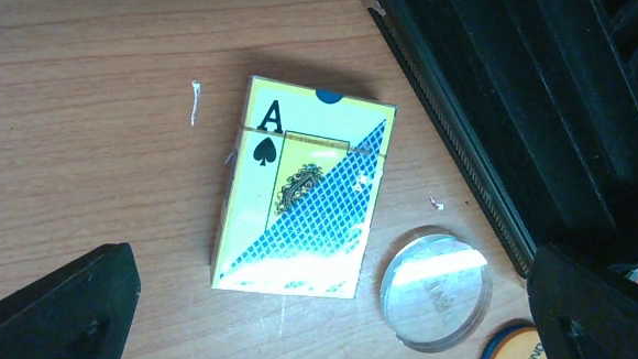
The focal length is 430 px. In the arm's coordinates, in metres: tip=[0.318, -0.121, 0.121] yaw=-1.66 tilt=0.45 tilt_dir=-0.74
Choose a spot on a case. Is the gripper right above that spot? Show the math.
Case: at (540, 55)
Going straight down, the gripper lands at: (274, 183)
Error right in the picture ≈ 0.137 m
Error up in the picture ≈ 0.054 m
Picture right, in the arm's axes = (cos(yaw), sin(yaw)) = (cos(-1.66), sin(-1.66)) = (-0.089, -0.996)
Picture up, in the arm's axes = (-sin(yaw), cos(yaw)) = (0.996, -0.089)
Move = error right × picture right + error up × picture up = 0.137 × (-0.089, -0.996) + 0.054 × (0.996, -0.089) = (0.042, -0.141) m
Goal = tip + move = (0.318, -0.121) + (0.042, -0.141) = (0.360, -0.262) m
Distance to move = √(0.042² + (-0.141)²) = 0.147 m
Lined up (within 0.02 m)? 0.147 ≥ 0.02, so no
